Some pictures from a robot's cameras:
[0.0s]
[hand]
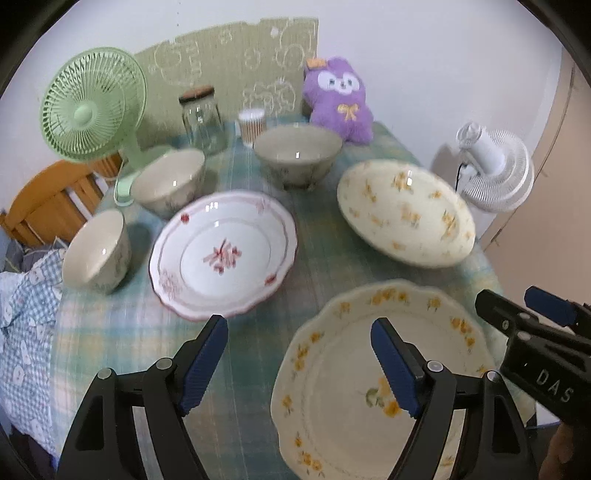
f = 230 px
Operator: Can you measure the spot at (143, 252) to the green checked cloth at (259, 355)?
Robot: 0.224 metres
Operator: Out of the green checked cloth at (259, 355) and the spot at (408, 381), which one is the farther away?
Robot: the green checked cloth at (259, 355)
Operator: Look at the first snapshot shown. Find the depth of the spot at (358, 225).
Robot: 0.249 metres
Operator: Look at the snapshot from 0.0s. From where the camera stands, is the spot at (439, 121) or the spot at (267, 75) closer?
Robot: the spot at (267, 75)
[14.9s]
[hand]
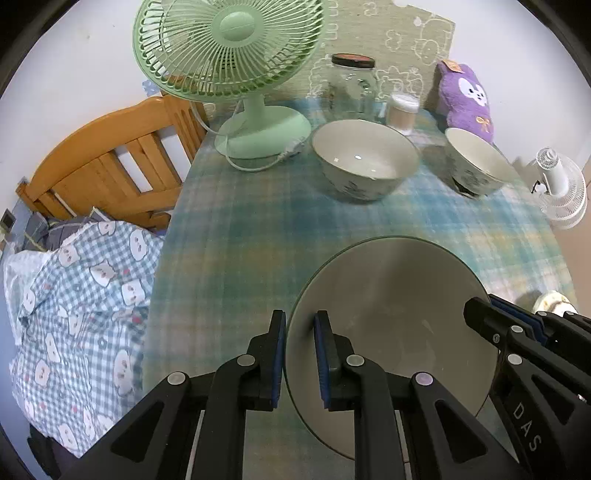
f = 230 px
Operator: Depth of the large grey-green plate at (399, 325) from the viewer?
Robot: 0.139 metres
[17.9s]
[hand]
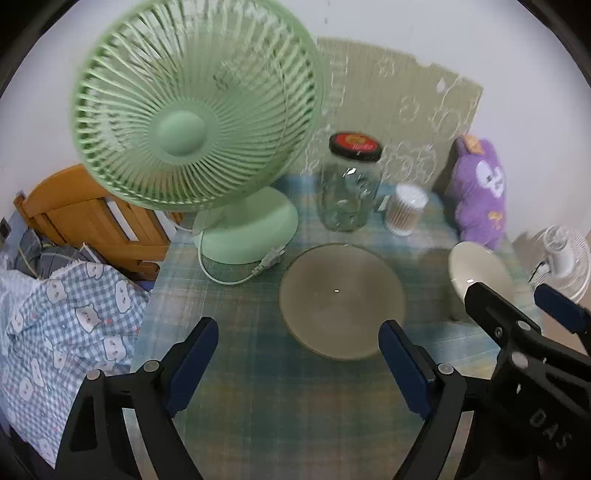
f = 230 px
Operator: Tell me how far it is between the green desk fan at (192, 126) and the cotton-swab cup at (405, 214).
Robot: 0.307 metres
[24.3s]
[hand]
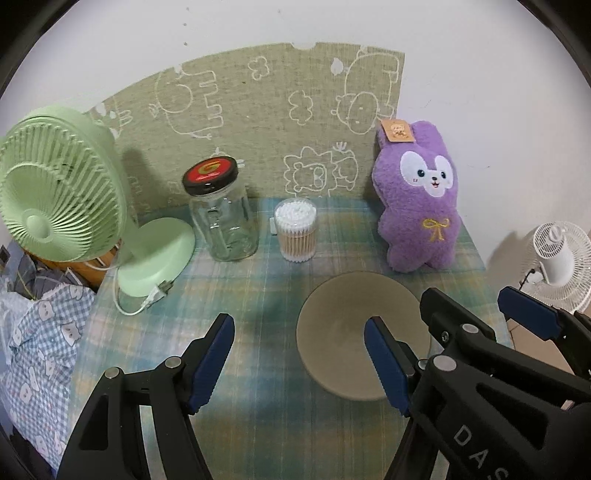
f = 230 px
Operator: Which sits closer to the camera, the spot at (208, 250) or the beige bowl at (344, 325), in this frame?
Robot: the beige bowl at (344, 325)
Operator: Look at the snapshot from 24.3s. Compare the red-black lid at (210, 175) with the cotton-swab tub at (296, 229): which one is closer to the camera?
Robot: the red-black lid
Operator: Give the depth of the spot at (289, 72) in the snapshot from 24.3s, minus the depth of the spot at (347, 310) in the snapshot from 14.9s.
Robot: 0.095 metres
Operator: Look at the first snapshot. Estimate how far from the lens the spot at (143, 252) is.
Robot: 0.275 metres
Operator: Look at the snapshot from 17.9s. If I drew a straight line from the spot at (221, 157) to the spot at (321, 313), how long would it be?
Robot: 0.182 metres
